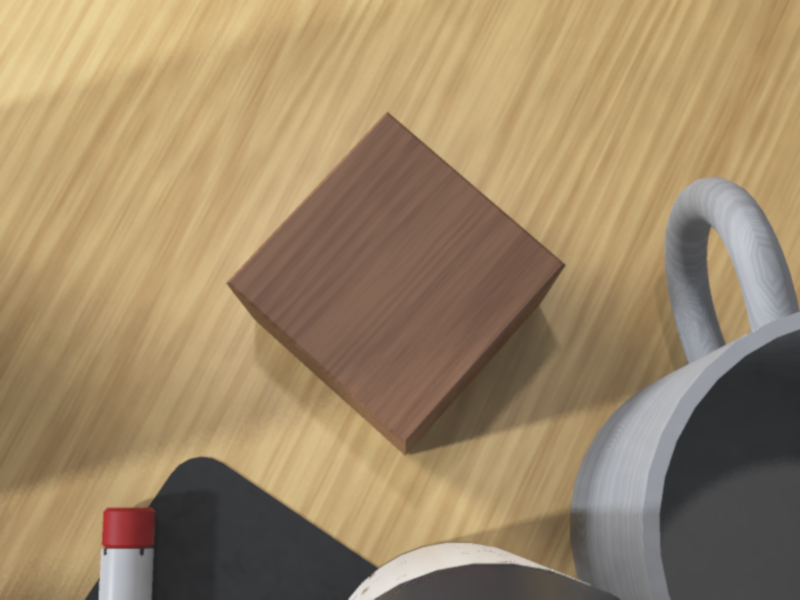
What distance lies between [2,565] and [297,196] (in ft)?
0.40

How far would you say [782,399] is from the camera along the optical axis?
0.30 m

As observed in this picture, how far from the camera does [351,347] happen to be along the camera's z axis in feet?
0.85

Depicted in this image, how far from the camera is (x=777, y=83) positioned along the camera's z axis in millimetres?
324

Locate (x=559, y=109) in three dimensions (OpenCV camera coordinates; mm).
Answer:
(43, -52, 323)

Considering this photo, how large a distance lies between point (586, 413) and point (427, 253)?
0.07m

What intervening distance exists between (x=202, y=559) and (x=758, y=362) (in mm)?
146

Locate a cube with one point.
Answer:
(396, 282)

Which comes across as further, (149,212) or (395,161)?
(149,212)

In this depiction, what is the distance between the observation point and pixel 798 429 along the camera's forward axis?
0.997 feet

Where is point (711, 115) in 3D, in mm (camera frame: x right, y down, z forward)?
(85, -50, 323)

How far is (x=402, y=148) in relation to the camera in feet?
0.87

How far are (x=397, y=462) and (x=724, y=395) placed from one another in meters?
0.09

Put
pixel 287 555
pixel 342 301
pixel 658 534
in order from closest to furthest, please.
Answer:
pixel 658 534 → pixel 342 301 → pixel 287 555

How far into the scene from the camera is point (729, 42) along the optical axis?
12.86 inches

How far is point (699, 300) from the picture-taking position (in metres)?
0.28

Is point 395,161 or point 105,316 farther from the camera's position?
point 105,316

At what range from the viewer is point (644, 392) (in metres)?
0.28
